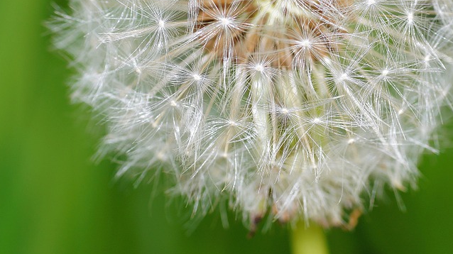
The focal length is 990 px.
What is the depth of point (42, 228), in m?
0.12
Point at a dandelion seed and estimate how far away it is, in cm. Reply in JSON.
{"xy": [272, 23], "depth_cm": 9.5}
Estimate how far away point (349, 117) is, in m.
0.10
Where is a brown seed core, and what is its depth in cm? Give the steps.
Position in the image: (273, 13)
Edge pixels: (197, 16), (350, 9)
Span in pixels = √((350 − 197)² + (16 − 9)²) = 153 px
Actual span ≈ 1.5 cm
Distance = focal length × actual span / span in pixels = 990 × 1.5 / 153 = 9.7 cm
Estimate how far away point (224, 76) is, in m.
0.10
